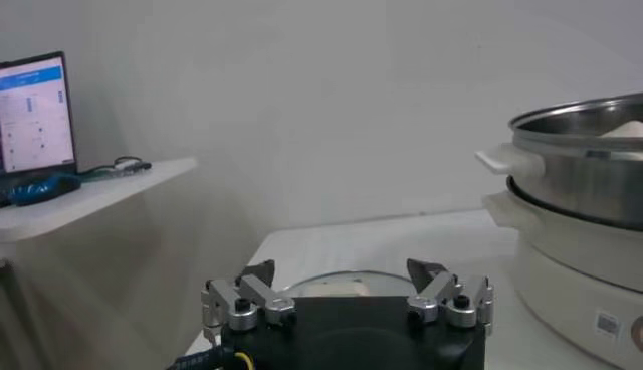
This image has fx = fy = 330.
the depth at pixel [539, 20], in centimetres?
Approx. 58.9 centimetres.
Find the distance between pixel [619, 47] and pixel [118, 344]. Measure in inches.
Approx. 53.8 inches.
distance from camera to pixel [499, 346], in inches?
Approx. 13.8 inches.
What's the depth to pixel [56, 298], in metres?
Approx. 0.918 metres.
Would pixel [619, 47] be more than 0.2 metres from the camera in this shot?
Yes.
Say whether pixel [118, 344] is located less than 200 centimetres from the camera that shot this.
Yes.
